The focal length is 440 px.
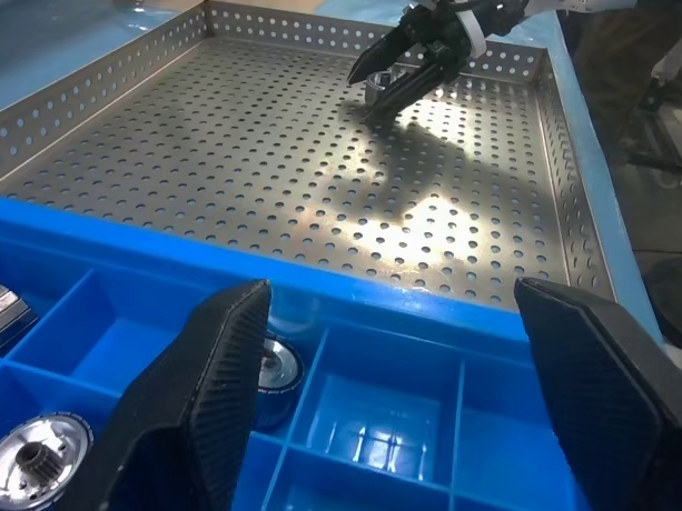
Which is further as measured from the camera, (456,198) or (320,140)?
(320,140)

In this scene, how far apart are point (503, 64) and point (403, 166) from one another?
0.764 feet

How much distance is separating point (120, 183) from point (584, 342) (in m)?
0.327

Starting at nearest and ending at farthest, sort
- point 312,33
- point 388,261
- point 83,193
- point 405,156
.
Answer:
point 388,261 < point 83,193 < point 405,156 < point 312,33

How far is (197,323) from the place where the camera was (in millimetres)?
78

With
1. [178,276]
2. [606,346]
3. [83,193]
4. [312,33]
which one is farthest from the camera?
[312,33]

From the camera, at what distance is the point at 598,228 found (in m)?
0.252

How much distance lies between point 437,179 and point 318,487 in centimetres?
24.5

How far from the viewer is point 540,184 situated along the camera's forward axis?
34.1 cm

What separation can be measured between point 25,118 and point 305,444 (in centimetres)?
33.4

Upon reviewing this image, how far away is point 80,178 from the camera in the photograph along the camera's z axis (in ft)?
1.062

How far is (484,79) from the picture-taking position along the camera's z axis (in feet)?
1.602

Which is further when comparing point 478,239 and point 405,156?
point 405,156

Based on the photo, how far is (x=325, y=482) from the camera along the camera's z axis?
0.513 feet

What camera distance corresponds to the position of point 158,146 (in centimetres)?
36.1

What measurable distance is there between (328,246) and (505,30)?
0.819 feet

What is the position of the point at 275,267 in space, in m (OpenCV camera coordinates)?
(-0.027, 0.005, 0.179)

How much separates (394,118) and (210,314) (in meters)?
0.361

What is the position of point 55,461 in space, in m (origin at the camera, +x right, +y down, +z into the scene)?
(-0.100, 0.072, 0.149)

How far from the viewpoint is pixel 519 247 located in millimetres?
285

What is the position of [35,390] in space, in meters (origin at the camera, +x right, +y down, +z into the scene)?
(-0.121, 0.053, 0.169)

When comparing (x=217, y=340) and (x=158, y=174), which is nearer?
(x=217, y=340)

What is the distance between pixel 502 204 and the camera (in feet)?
1.046
